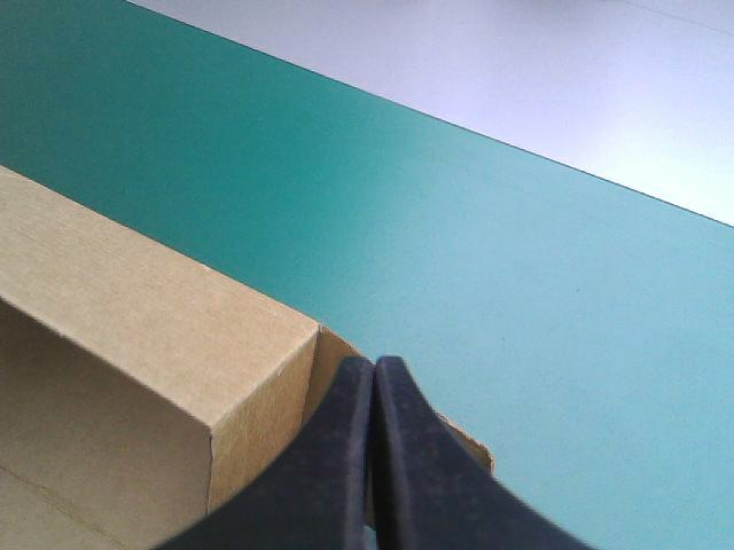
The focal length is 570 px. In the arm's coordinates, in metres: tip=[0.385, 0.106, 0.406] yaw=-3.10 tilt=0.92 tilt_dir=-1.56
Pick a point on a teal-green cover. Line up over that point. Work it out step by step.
Teal-green cover: at (554, 303)
Where the gripper would land: (345, 542)
Gap right in the picture: about 0.180 m
Gap up in the picture: about 0.193 m
Picture right, in the arm's axes = (cos(yaw), sin(yaw)) = (cos(-3.10), sin(-3.10)) = (-0.999, -0.042)
Picture up, in the arm's axes = (-sin(yaw), cos(yaw)) = (0.042, -0.999)
Move = gap right * picture right + gap up * picture up = 0.180 * (-0.999, -0.042) + 0.193 * (0.042, -0.999) = (-0.172, -0.200) m
New position = tip + move = (0.385, 0.106) + (-0.172, -0.200) = (0.213, -0.094) m
Length of the move = sqrt((-0.172)^2 + (-0.200)^2) = 0.264 m
Lined up to begin with (within 0.02 m)? 0.264 >= 0.02, so no
